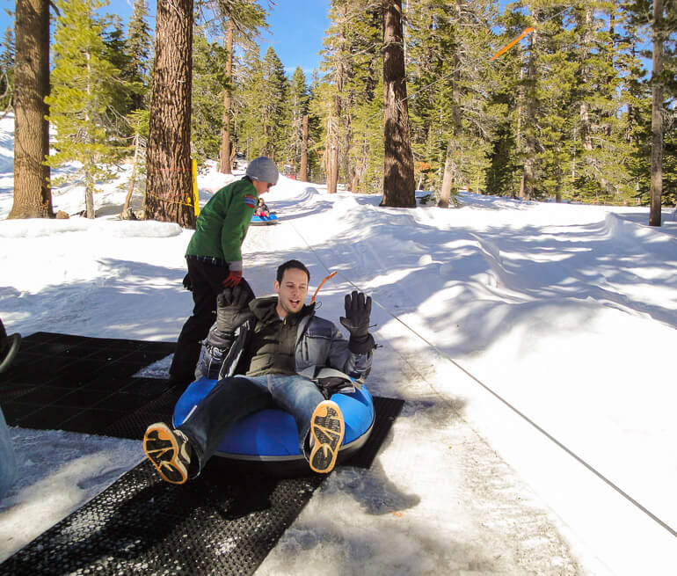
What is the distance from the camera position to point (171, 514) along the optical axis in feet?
7.11

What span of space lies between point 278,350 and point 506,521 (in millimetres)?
1577

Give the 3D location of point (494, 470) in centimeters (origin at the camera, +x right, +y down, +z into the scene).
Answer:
(91, 106, 260)

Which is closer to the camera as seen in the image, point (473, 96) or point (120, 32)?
point (473, 96)

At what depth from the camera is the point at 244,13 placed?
1284 cm

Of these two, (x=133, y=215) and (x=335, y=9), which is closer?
(x=133, y=215)

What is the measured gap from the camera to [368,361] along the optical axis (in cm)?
293

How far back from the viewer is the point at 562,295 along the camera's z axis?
781 cm

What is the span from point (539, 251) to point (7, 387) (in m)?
11.6

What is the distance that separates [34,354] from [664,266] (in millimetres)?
12120

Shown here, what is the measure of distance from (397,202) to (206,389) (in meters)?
12.2

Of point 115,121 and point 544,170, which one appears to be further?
point 544,170

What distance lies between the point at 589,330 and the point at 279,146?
54819 mm

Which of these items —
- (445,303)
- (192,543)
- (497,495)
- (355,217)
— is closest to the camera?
(192,543)

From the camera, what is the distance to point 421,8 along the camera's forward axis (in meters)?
18.5

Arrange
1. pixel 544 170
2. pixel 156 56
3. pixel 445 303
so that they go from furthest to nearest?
pixel 544 170, pixel 156 56, pixel 445 303

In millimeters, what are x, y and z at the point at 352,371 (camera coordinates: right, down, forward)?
(89, 545, 2920)

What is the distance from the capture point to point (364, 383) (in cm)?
392

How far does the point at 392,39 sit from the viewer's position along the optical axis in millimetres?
13211

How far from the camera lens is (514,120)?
29047 mm

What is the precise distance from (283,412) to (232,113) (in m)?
28.2

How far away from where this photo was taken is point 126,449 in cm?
273

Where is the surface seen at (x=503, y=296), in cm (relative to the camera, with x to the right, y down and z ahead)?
(227, 12, 616)
